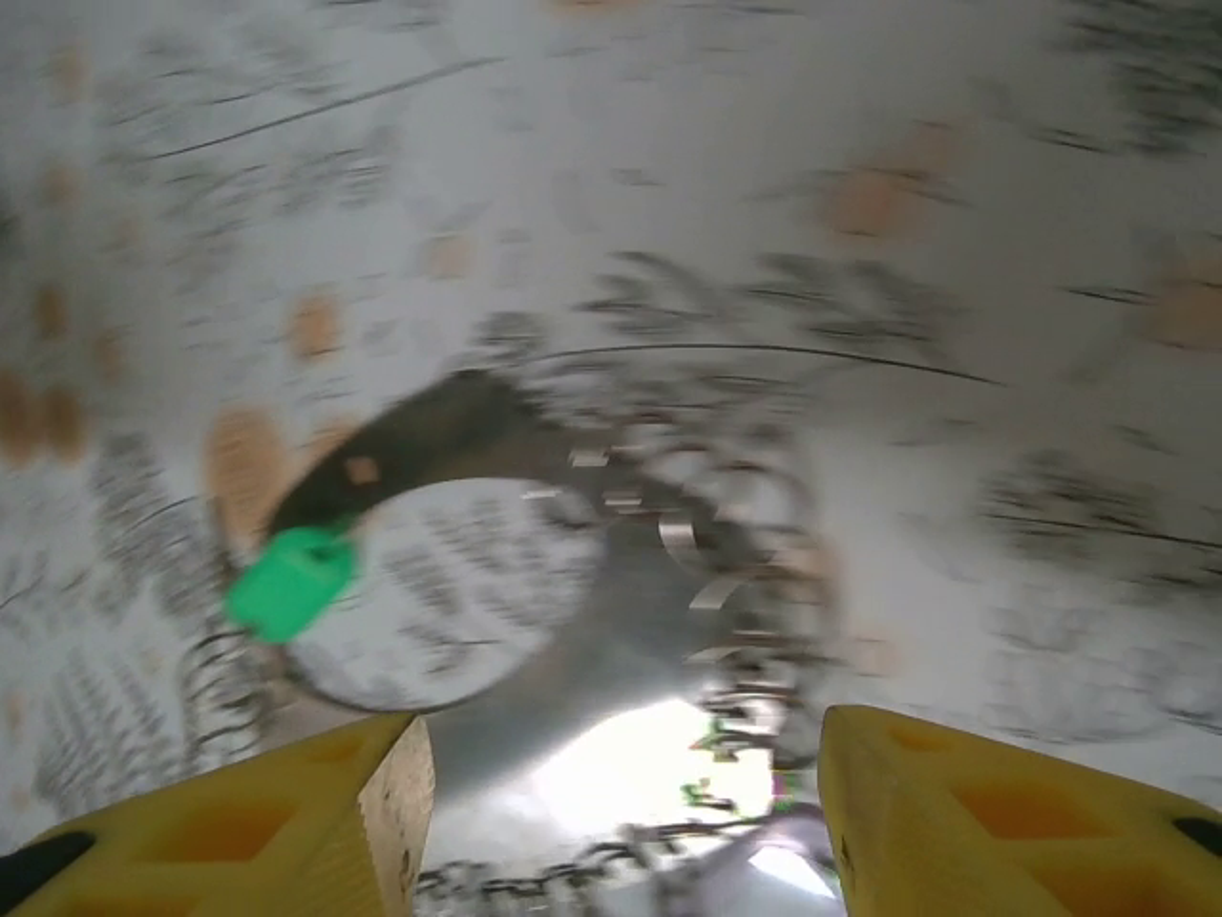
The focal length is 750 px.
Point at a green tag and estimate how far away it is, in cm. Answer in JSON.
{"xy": [302, 572], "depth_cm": 19.1}
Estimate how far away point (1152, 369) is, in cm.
10.4
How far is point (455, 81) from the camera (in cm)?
15.8
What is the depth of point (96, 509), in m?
0.261
